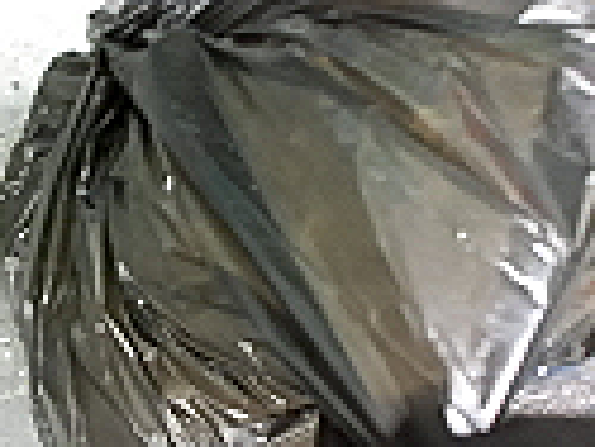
Q: camera to the spot at pixel x=268, y=420 distance pls
[cm] Number only.
A: 13.2
Q: camera to the spot at pixel x=2, y=340 distance pls
[cm] Number only.
A: 22.1
Q: camera to the spot at pixel x=211, y=382 distance pls
[cm] Number only.
A: 13.1
Q: camera to the spot at pixel x=188, y=268 distance pls
[cm] Number only.
A: 12.7
Q: camera to the spot at pixel x=7, y=59 distance pls
[cm] Number only.
A: 20.6
